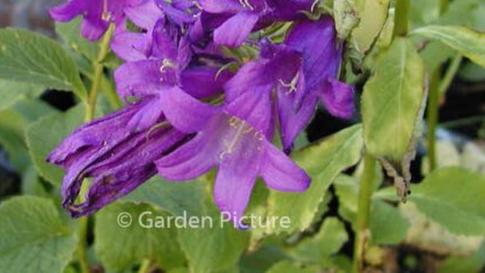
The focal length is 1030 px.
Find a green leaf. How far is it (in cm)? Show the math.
Position in the image: (395, 108)
Endpoints: (398, 37), (399, 192)
Apparent size = sqrt((399 - 398)^2 + (192 - 37)^2) = 155 px
Physical size: about 4.8 cm
Distance = focal length * physical size / apparent size = 1030 * 4.8 / 155 = 31.9 cm
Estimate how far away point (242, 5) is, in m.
0.289
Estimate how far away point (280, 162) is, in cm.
29.4
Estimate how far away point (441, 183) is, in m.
0.397
